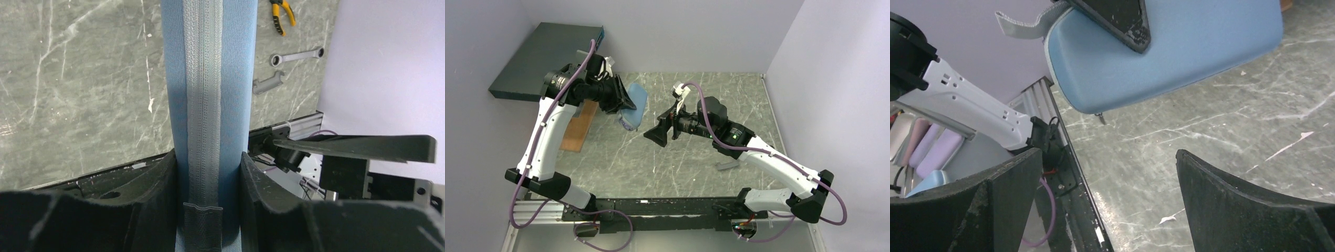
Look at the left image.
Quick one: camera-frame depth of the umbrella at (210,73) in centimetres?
9.7 centimeters
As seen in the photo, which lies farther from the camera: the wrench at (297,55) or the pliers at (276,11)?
the wrench
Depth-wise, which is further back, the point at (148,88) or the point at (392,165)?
the point at (392,165)
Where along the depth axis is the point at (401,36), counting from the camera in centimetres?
60.4 centimeters
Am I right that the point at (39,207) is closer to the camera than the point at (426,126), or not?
yep
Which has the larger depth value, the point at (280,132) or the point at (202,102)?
the point at (280,132)
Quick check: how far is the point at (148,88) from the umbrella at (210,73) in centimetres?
38.7 centimeters
